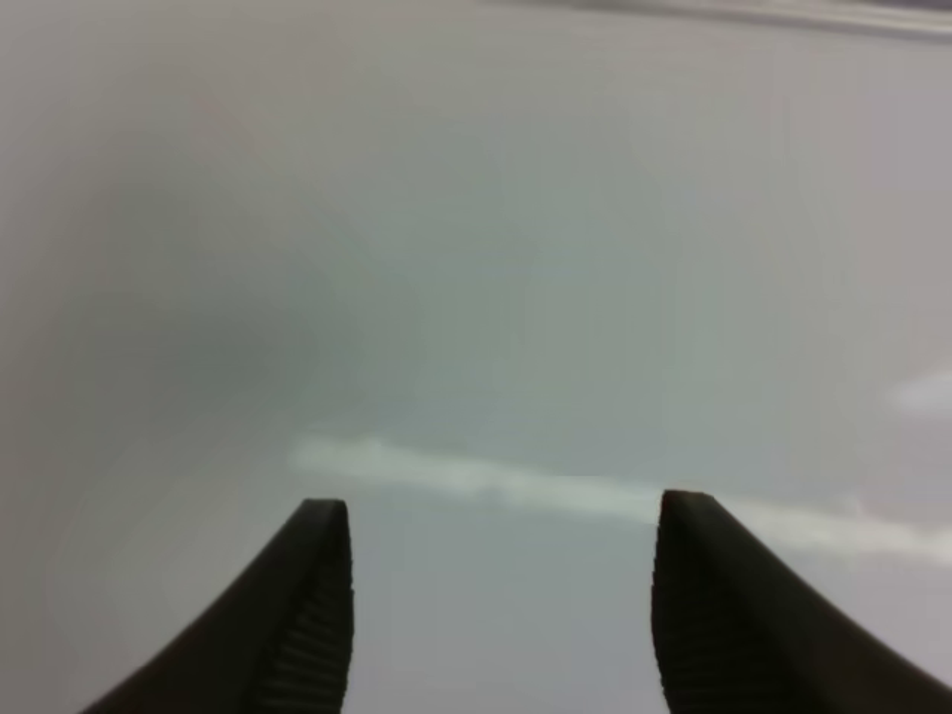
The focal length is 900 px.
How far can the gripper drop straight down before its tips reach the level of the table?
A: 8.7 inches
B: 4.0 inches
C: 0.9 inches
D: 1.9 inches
A
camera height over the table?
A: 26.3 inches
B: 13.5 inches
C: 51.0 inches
B
